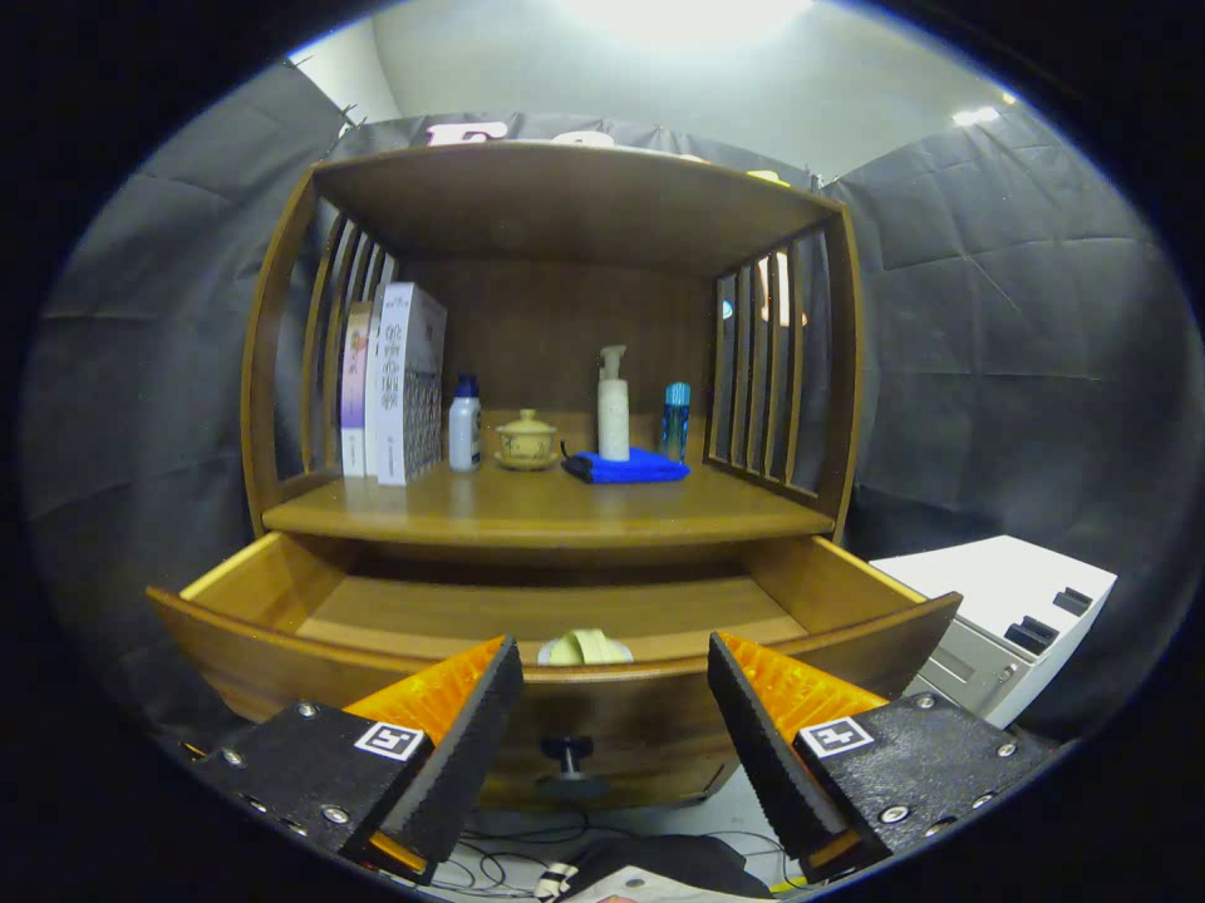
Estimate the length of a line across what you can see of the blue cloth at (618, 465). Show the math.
Actual size ≈ 14.8 cm
Endpoints: (564, 468), (682, 463)
Size in pixels = sqrt((682 - 564)^2 + (468 - 463)^2) = 118 px
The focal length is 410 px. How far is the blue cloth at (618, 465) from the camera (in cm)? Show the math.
Distance = focal length * actual size / size in pixels = 410 * 14.8 / 118 = 51.4 cm
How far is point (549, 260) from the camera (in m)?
0.575
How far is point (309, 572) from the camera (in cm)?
31.3
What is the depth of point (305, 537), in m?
0.316
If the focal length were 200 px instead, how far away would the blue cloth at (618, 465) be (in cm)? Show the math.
Distance = focal length * actual size / size in pixels = 200 * 14.8 / 118 = 25.1 cm
